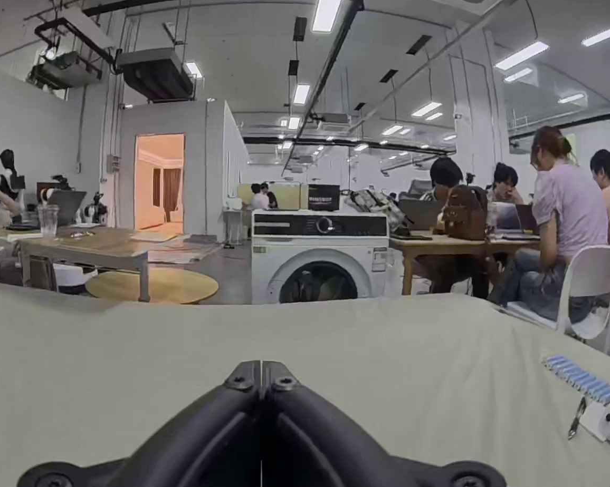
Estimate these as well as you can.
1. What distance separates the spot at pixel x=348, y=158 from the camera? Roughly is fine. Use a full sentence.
The spot at pixel x=348, y=158 lies at roughly 7.9 m from the camera.
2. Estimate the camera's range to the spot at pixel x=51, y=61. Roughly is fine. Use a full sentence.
Looking through the camera, the spot at pixel x=51, y=61 is about 3.2 m away.
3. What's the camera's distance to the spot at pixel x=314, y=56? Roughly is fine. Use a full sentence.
The z-distance from the camera to the spot at pixel x=314, y=56 is 7.0 m.
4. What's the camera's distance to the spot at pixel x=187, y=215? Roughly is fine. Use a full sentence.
Looking through the camera, the spot at pixel x=187, y=215 is about 5.8 m away.
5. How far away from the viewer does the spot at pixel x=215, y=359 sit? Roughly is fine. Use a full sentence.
The spot at pixel x=215, y=359 is at a depth of 0.6 m.
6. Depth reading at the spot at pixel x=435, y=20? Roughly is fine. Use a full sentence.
The image puts the spot at pixel x=435, y=20 at a depth of 5.2 m.
